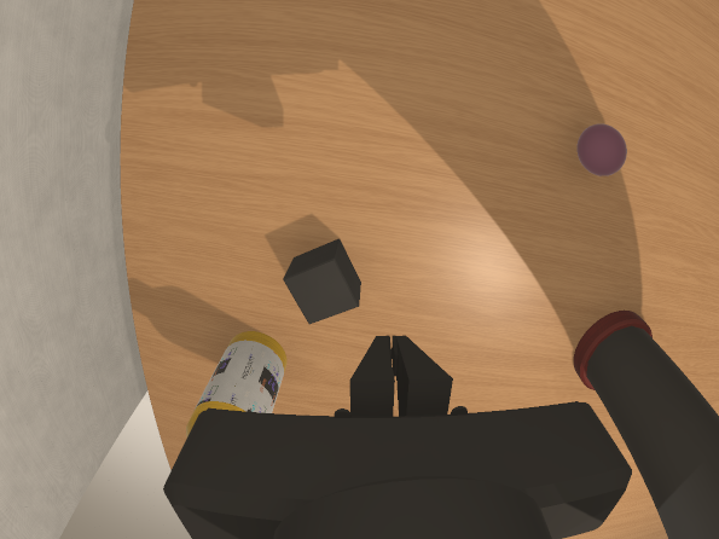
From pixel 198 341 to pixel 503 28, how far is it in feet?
1.231

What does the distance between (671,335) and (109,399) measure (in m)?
1.074

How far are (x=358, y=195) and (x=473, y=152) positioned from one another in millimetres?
91

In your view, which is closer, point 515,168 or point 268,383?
point 515,168

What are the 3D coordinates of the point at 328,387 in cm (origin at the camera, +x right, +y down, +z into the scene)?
(-3.1, 11.5, 36.2)

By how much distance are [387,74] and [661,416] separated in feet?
1.049

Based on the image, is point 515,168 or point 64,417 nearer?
point 515,168

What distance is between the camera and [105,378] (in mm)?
741

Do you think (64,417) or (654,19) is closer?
(654,19)

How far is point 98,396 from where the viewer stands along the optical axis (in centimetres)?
70.9

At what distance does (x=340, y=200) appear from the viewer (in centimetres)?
28.4

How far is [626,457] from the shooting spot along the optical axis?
0.418 meters

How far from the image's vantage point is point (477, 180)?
0.895 feet

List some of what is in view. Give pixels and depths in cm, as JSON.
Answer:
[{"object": "bottle", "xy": [244, 376], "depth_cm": 28.3}, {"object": "ball", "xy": [602, 150], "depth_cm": 22.1}, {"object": "block", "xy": [324, 282], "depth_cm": 26.7}]

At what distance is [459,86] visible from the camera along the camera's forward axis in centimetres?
24.5

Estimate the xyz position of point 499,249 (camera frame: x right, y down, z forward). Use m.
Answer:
(0.113, -0.016, 0.295)

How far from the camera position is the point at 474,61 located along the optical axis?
23.6 centimetres

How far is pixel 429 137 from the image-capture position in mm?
261
